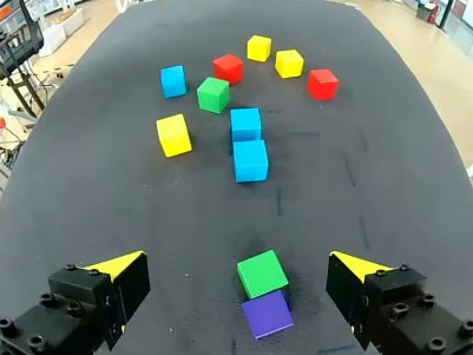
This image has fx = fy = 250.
Prompt: If this scene were split into depth-ordered layers for compositing, would the layer for the purple cube at (267, 313) sit below the layer for the yellow cube at (172, 129)?
Response: no

Prompt: After a 90-degree clockwise rotation of the image, is the yellow cube at (172, 129) positioned below or above the purple cube at (267, 313)?
Response: above

Prompt: If the rule is 'grab the yellow cube at (172, 129) unless it is closer to the camera than the purple cube at (267, 313)', should the yellow cube at (172, 129) be grabbed?
Response: yes

Prompt: Mirror the photo across its vertical centre line. From the yellow cube at (172, 129), which way is the blue cube at (251, 156) now, right or left?
Response: left

